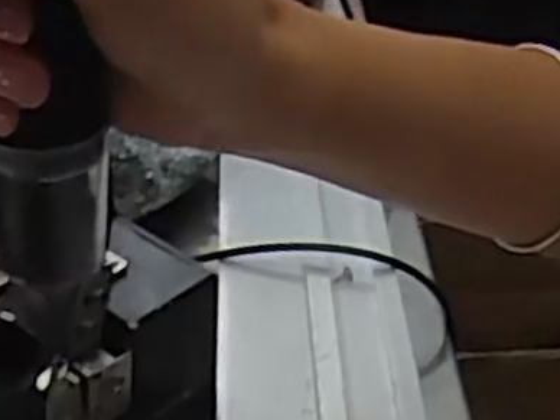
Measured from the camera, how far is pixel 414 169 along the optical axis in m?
0.309

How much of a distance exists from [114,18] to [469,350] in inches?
21.86

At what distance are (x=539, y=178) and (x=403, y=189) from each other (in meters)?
0.042

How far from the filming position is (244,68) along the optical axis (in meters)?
0.259

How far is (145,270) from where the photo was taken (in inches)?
14.30

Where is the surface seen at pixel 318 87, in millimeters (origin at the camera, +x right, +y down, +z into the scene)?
(10, -32, 276)

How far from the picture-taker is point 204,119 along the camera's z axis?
0.882 ft

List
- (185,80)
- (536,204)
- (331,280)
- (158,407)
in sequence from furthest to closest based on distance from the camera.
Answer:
(331,280) → (158,407) → (536,204) → (185,80)

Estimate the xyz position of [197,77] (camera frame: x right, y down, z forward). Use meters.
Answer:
(-0.020, -0.032, 0.255)

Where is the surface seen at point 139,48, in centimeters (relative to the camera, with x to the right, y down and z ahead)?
(-3.3, -3.8, 24.3)

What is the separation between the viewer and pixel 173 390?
0.370 meters

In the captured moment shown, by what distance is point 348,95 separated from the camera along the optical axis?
282mm

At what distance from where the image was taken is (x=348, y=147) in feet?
0.970

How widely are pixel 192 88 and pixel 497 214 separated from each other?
0.119m

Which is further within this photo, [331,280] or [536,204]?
[331,280]

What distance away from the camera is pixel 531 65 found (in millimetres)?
329

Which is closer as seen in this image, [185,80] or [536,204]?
[185,80]

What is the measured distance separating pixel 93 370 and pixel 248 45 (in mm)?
133

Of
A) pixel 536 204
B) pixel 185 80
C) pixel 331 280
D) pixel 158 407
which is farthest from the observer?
pixel 331 280

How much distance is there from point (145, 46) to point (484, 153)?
0.115 meters

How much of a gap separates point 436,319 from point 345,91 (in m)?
0.217

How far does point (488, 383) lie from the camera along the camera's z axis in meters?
0.760
